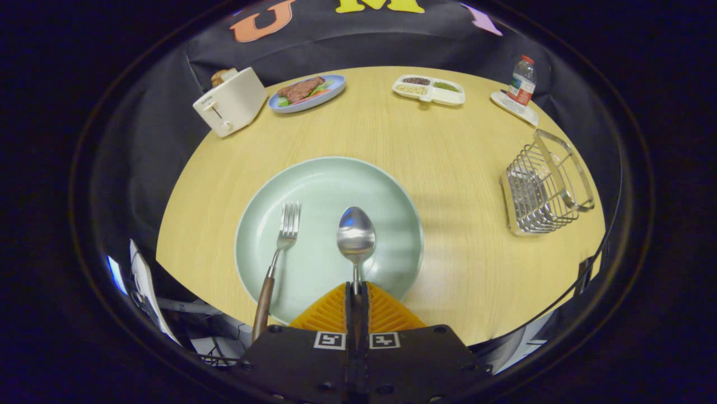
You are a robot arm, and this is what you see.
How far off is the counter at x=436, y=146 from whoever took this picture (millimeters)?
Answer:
238
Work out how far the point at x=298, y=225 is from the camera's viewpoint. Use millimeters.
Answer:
196
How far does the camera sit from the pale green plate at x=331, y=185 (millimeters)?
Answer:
213
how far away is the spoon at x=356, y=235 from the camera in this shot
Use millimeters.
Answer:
172
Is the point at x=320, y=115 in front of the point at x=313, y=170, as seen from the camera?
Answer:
No.
